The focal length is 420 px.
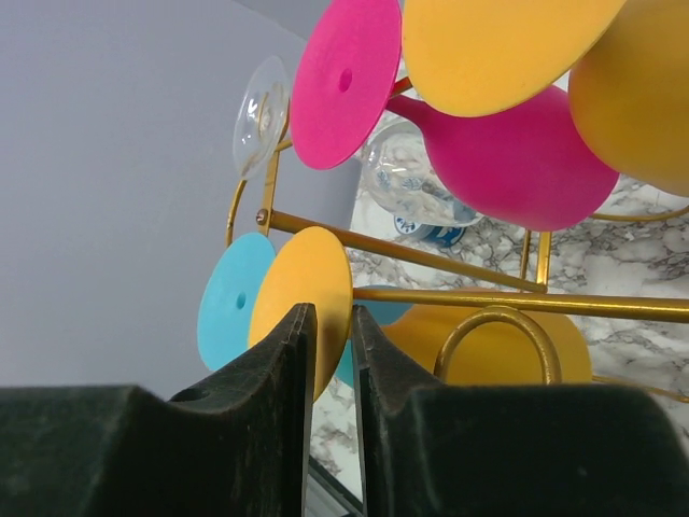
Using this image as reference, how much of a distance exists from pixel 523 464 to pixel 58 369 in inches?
27.31

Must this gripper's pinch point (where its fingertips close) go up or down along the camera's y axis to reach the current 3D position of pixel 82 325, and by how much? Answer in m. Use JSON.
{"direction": "down", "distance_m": 0.071}

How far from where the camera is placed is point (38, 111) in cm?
54.6

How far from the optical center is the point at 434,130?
20.6 cm

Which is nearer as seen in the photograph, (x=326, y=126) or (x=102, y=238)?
(x=326, y=126)

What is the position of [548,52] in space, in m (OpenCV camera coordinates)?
(0.046, -0.048, 0.095)

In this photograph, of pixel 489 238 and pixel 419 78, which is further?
pixel 489 238

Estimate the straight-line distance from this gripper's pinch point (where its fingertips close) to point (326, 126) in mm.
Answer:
80

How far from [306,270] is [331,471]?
607 mm

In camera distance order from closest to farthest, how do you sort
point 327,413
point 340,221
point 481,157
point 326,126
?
point 326,126
point 481,157
point 327,413
point 340,221

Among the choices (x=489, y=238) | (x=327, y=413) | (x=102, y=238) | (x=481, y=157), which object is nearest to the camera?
(x=481, y=157)

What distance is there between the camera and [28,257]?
1.795ft

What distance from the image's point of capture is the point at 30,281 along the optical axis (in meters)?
0.550

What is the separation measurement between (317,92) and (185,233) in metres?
0.529

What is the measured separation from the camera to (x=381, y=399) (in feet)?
0.223

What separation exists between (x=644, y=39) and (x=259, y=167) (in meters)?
0.170

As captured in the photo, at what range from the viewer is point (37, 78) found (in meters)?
0.544

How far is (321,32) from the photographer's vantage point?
186 millimetres

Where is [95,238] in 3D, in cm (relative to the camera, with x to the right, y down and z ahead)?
(-35.6, -3.2, 58.9)

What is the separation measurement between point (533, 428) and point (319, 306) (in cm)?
12.4

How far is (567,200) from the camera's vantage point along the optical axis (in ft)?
0.760

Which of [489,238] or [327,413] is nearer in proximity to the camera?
[489,238]

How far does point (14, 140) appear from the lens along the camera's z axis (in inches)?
21.03

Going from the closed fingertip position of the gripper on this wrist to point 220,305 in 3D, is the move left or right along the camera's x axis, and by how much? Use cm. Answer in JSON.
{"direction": "left", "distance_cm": 6.6}

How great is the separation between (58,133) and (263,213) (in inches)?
19.62

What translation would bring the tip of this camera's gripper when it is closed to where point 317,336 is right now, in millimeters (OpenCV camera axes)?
(-5, 7, 1)

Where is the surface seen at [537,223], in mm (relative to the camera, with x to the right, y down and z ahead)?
(115, -23, 254)
